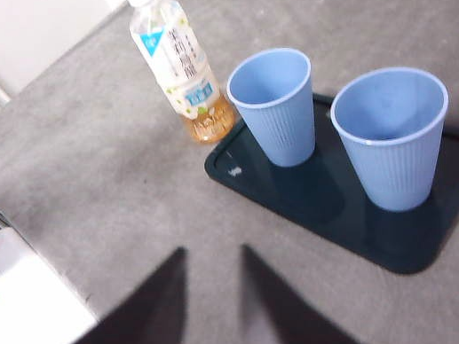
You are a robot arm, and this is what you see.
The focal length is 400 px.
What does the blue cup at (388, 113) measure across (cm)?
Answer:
Around 7.9 cm across.
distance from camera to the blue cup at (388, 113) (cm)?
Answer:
I'd say 35.4 cm.
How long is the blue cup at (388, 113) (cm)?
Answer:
I make the blue cup at (388, 113) about 11.5 cm.
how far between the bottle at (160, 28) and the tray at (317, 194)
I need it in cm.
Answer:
About 23.1 cm apart.
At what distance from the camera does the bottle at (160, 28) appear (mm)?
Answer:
About 405 mm from the camera.
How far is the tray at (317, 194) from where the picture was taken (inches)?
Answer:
The camera is 15.9 in from the tray at (317, 194).
